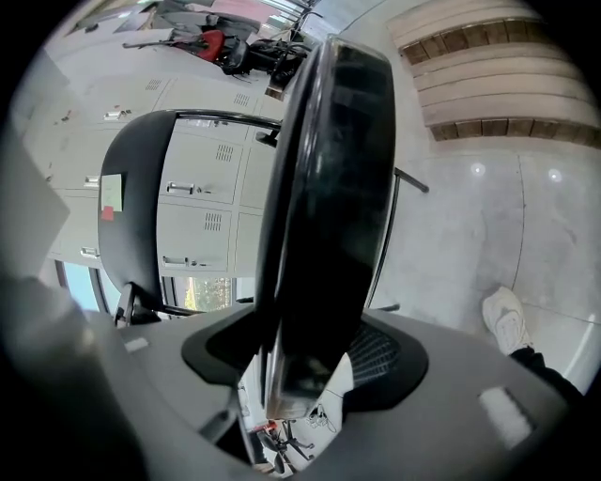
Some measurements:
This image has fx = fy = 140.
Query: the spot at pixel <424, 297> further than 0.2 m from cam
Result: Yes.
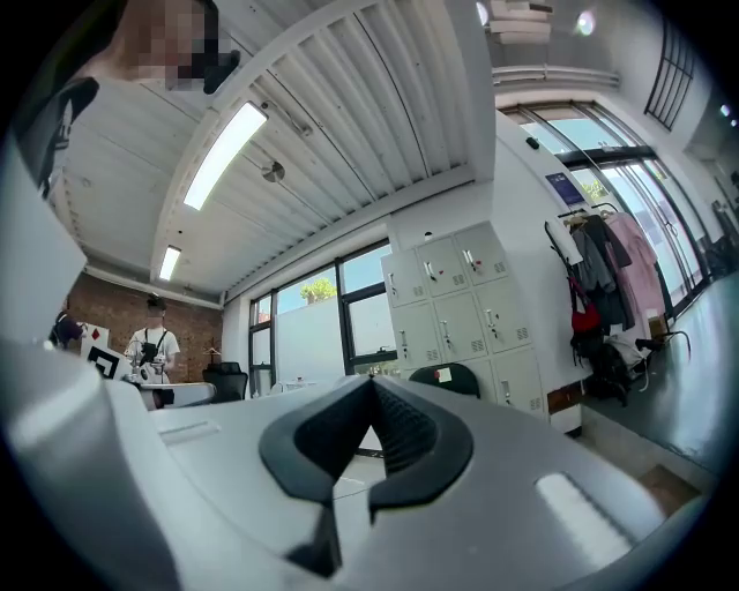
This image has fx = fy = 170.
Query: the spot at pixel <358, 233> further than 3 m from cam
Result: No.
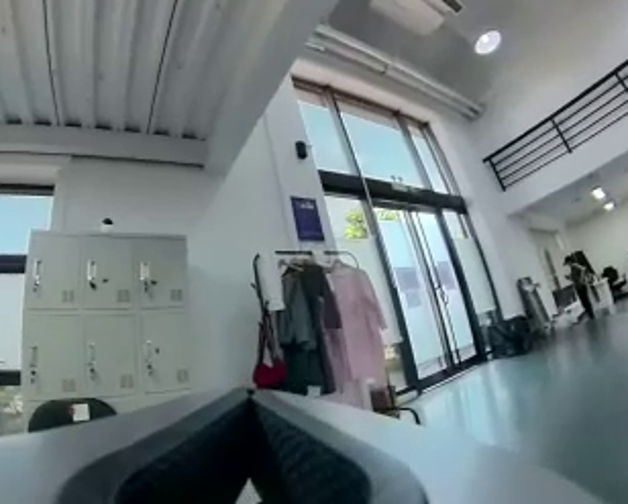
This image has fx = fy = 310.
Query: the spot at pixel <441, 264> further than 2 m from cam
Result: Yes.
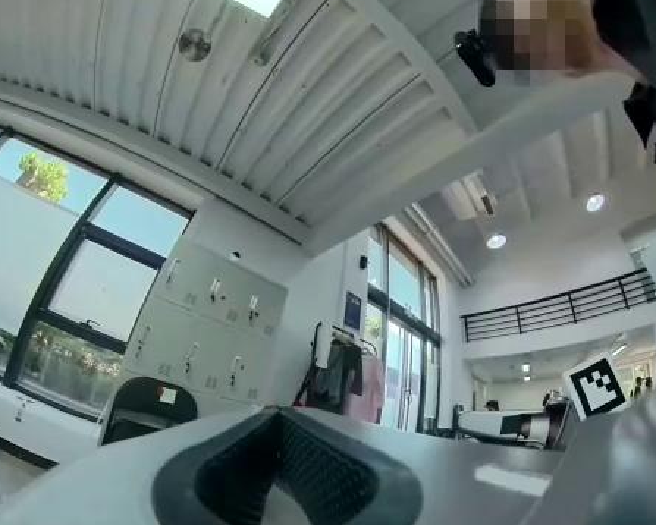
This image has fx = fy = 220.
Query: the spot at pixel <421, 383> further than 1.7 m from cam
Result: Yes.
